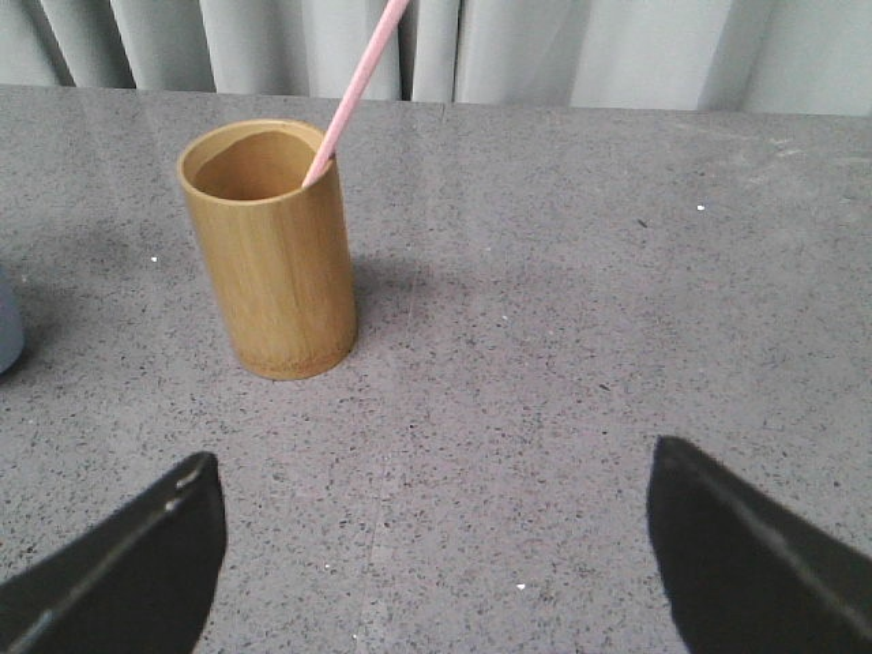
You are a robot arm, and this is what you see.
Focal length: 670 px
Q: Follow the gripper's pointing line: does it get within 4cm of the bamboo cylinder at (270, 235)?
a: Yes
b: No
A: b
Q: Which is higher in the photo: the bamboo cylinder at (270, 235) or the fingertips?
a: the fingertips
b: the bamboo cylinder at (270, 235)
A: b
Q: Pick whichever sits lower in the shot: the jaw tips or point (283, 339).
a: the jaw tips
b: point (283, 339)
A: a
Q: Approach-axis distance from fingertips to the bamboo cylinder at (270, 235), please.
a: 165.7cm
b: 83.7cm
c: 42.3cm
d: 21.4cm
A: d
